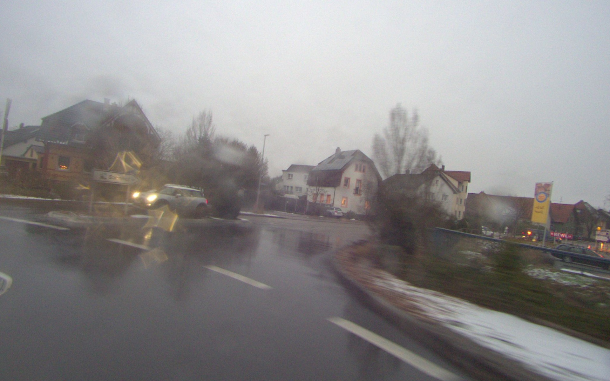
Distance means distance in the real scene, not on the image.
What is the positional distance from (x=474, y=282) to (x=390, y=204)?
8149 mm

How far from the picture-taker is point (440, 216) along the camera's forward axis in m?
15.9

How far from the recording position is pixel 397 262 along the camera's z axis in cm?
794

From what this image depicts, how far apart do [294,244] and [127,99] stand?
51.8 m

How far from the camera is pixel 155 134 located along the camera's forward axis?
35112mm

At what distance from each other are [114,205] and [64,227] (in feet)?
28.9

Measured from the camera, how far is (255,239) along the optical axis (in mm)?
26958

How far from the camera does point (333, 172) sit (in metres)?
49.5

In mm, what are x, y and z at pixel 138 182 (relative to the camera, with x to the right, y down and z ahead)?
(-6098, -568, 11354)

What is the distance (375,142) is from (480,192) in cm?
7695

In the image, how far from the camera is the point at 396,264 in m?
7.47

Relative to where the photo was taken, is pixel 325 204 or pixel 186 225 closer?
pixel 186 225

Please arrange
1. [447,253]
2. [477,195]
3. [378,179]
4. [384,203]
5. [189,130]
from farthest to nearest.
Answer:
[477,195]
[189,130]
[384,203]
[378,179]
[447,253]

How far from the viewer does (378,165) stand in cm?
1313

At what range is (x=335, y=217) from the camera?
4370cm

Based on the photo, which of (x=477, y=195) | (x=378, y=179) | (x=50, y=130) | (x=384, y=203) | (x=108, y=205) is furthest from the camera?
(x=477, y=195)

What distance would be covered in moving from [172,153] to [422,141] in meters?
16.8

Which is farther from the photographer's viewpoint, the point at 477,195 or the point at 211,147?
the point at 477,195

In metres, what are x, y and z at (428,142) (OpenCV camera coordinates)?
(5.42, -2.43, 13.88)

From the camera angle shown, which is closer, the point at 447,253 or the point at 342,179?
the point at 447,253

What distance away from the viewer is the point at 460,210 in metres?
73.6

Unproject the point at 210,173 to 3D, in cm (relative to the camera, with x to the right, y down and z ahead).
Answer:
(-681, -172, 2227)

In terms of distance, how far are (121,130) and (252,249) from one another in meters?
13.1
